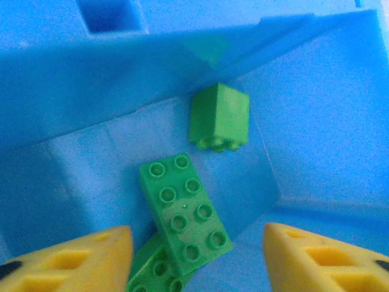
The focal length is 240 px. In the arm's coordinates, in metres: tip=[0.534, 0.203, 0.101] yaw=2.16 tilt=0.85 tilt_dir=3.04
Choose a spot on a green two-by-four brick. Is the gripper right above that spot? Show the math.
Green two-by-four brick: pixel (185, 213)
Going straight down, the gripper lands at: (130, 219)
Offset right in the picture ~ 0.025 m
Offset up in the picture ~ 0.004 m
Picture right, in the arm's axes = (cos(yaw), sin(yaw)) = (cos(2.16), sin(2.16)) = (-0.556, 0.831)
Picture up, in the arm's axes = (-sin(yaw), cos(yaw)) = (-0.831, -0.556)
Move = offset right * picture right + offset up * picture up = 0.025 * (-0.556, 0.831) + 0.004 * (-0.831, -0.556) = (-0.017, 0.019) m
Goal = tip + move = (0.534, 0.203) + (-0.017, 0.019) = (0.517, 0.222) m
Length of the move = sqrt((-0.017)**2 + 0.019**2) = 0.025 m
Lined up (within 0.02 m)? 0.025 >= 0.02, so no
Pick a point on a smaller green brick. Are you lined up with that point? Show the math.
Smaller green brick: pixel (218, 116)
Going straight down, the gripper lands at: (130, 219)
Offset right in the picture ~ 0.047 m
Offset up in the picture ~ 0.067 m
Picture right, in the arm's axes = (cos(yaw), sin(yaw)) = (cos(2.16), sin(2.16)) = (-0.556, 0.831)
Picture up, in the arm's axes = (-sin(yaw), cos(yaw)) = (-0.831, -0.556)
Move = offset right * picture right + offset up * picture up = 0.047 * (-0.556, 0.831) + 0.067 * (-0.831, -0.556) = (-0.082, 0.002) m
Goal = tip + move = (0.534, 0.203) + (-0.082, 0.002) = (0.452, 0.205) m
Length of the move = sqrt((-0.082)**2 + 0.002**2) = 0.082 m
Lined up (within 0.02 m)? 0.082 >= 0.02, so no
